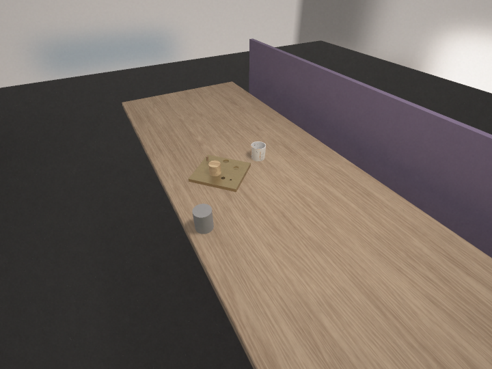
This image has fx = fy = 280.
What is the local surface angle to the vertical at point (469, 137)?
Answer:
0°.
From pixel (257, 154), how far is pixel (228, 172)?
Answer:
11.8 cm.
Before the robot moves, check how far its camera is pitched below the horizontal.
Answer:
40°.
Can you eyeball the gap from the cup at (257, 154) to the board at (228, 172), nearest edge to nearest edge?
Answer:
3.0 cm.
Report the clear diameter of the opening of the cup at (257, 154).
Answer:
4.5 cm.
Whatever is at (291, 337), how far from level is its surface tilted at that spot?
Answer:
0°.
